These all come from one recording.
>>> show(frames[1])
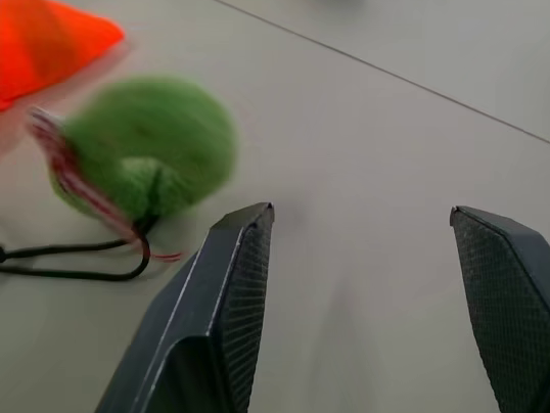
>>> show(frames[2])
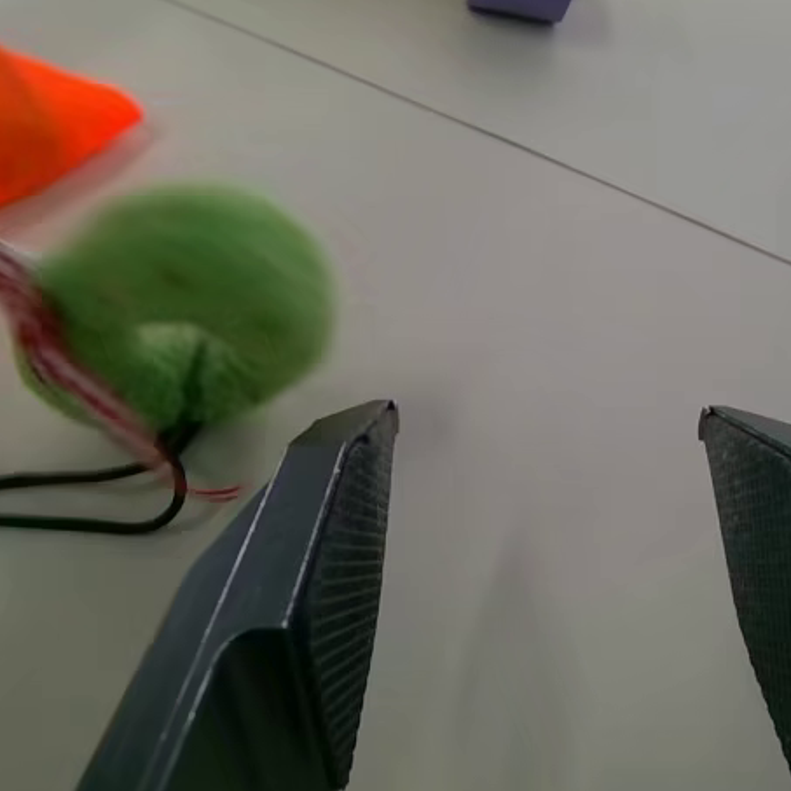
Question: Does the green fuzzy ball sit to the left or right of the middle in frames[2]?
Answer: left

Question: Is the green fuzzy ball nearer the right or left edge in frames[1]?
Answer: left

